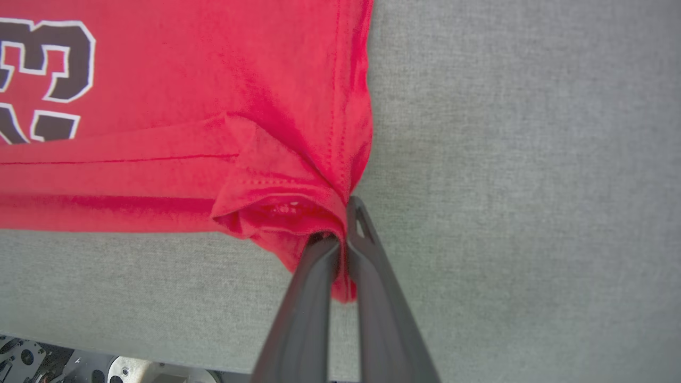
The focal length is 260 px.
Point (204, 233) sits 14 cm from the camera.
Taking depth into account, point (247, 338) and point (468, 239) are 13 cm apart.
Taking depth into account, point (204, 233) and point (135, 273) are 5 cm apart.
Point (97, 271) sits 15 cm from the camera.
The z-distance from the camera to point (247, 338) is 15 cm.
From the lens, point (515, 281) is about 14 cm away.
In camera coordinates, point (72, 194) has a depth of 14 cm.
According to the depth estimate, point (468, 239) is 14 cm from the camera.
